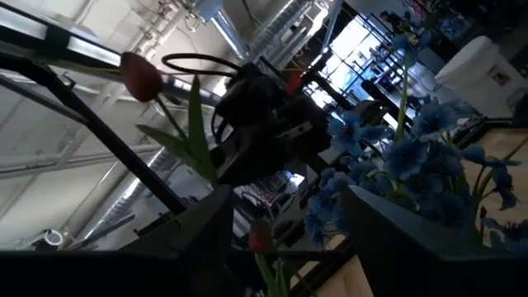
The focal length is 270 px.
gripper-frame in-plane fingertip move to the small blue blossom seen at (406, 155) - right 4.0 in, then down 0.9 in
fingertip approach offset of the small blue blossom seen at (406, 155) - 4.1 in
